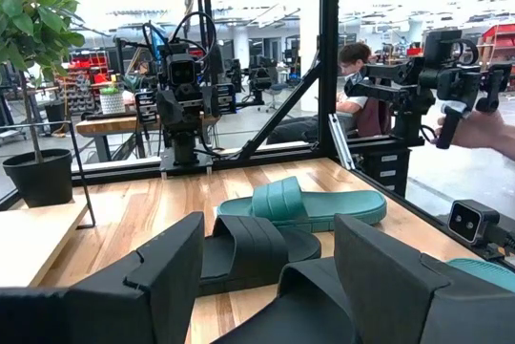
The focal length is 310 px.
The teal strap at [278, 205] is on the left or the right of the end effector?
right
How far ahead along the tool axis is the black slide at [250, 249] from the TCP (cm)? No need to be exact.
21 cm
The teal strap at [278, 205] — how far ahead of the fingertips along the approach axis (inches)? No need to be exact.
13 in
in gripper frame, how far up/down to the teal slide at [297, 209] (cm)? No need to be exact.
15 cm down
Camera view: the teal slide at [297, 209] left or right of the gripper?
right
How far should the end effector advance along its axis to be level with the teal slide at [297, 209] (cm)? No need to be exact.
32 cm
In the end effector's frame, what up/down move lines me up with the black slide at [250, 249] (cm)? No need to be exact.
15 cm down
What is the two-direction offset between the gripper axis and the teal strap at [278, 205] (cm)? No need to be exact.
4 cm right, then 15 cm down
